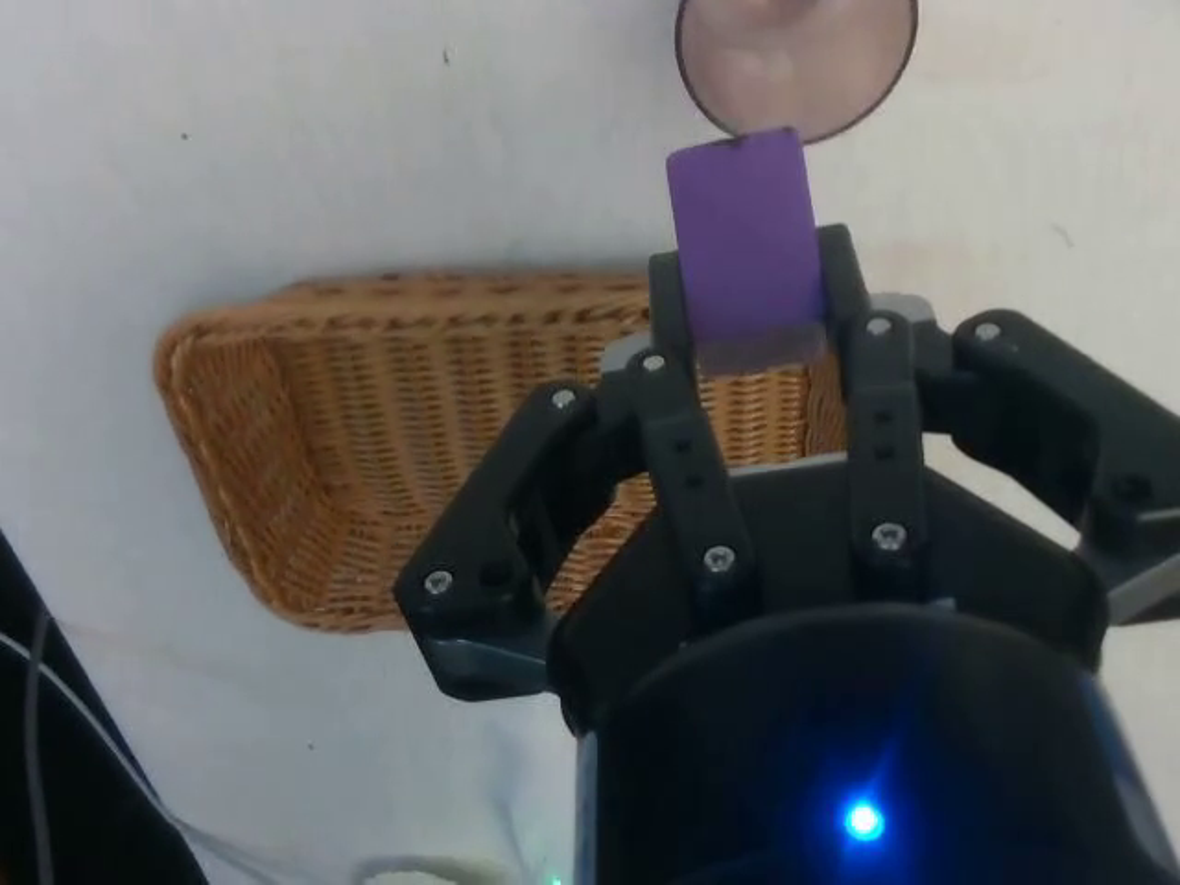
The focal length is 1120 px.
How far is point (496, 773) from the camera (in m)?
0.72
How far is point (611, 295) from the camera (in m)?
0.42
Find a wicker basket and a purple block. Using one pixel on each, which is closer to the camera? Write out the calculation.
Wicker basket: at (367, 443), depth ≈ 53.3 cm
Purple block: at (743, 235), depth ≈ 19.9 cm
Compare the depths: 19.9 < 53.3
Closer: purple block
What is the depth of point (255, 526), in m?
0.52
